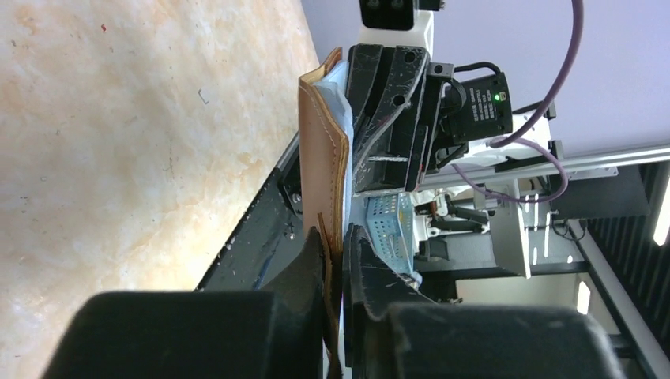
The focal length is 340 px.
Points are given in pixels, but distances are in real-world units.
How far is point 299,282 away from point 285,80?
481mm

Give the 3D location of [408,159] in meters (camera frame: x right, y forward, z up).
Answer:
(0.049, 0.245, 0.021)

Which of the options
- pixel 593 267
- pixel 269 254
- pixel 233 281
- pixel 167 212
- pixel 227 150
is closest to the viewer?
pixel 167 212

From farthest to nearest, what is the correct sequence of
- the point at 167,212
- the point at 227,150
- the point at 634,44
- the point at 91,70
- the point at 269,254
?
the point at 634,44 → the point at 269,254 → the point at 227,150 → the point at 167,212 → the point at 91,70

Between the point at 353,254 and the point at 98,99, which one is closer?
the point at 353,254

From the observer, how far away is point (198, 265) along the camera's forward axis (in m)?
0.292

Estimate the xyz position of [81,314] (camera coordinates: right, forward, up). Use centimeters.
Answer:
(-2.5, 3.3, -1.2)

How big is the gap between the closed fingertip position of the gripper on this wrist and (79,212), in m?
0.164

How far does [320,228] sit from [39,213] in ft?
0.537

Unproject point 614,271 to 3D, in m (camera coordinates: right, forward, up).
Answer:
(3.075, 3.790, -0.918)

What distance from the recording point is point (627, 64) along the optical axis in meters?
0.647

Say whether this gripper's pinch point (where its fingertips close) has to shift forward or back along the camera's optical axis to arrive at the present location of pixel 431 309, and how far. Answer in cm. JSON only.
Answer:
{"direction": "back", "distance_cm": 11.0}

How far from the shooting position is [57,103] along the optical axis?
19.7cm

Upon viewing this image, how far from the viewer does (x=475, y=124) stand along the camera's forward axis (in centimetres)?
30.1

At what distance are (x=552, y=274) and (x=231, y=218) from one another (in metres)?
5.339

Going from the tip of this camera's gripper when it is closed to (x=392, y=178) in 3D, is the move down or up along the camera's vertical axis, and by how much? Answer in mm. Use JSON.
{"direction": "up", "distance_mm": 27}

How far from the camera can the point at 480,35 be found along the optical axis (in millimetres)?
657

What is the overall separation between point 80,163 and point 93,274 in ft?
0.224

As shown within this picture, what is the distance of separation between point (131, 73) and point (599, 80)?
2.637ft

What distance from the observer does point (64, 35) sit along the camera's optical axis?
0.206 m

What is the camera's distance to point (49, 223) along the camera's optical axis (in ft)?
0.607

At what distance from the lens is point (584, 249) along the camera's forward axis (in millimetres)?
4008

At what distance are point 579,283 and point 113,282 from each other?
5277 mm

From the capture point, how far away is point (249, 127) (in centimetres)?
40.1

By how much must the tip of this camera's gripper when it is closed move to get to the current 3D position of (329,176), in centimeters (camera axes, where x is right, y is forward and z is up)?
(-0.4, -2.5, 2.4)

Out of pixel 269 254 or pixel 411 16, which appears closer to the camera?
pixel 411 16

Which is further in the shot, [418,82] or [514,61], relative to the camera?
[514,61]
